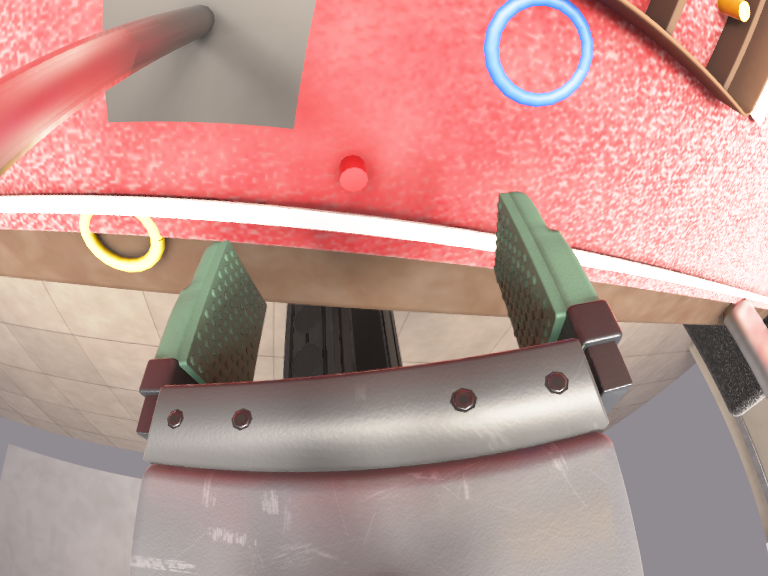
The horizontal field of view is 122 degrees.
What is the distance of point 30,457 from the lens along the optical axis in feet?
9.738

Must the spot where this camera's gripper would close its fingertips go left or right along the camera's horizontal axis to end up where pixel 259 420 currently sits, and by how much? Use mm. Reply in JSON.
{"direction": "left", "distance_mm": 18}

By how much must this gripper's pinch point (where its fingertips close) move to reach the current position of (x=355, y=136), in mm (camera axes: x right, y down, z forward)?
(-8, -63, 38)

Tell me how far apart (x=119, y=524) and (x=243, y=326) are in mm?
5304

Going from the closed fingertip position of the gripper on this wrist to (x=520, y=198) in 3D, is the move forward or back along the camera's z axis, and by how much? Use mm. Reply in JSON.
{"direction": "back", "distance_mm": 23}

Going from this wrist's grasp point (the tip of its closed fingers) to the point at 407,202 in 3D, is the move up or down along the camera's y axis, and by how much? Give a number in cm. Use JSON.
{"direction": "up", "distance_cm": 3.7}

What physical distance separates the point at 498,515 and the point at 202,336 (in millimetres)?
89

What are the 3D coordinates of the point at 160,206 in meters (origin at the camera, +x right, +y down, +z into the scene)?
(-0.124, -0.045, 0.170)

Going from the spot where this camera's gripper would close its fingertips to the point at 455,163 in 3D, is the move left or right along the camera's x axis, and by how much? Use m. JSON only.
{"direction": "right", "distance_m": 0.045}

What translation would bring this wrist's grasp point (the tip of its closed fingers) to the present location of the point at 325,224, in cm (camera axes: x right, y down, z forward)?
(-2.7, -2.3, 6.6)

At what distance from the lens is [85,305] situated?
1.217m

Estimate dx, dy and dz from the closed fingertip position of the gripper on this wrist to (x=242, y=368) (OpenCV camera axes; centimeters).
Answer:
(-4.3, 4.0, -1.3)

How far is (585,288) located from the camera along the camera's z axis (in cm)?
8.0

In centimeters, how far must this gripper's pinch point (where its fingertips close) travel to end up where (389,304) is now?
15.2

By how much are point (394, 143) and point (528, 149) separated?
0.077 m

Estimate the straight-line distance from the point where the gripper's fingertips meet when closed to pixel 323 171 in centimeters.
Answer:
7.5

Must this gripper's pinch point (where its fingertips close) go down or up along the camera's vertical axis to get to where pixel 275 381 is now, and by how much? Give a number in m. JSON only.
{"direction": "down", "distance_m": 0.031}

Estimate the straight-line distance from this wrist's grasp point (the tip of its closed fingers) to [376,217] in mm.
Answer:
74

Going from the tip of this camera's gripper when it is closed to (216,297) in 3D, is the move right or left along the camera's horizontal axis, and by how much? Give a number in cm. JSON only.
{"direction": "left", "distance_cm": 4.8}

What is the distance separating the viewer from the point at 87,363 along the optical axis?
5.038 feet
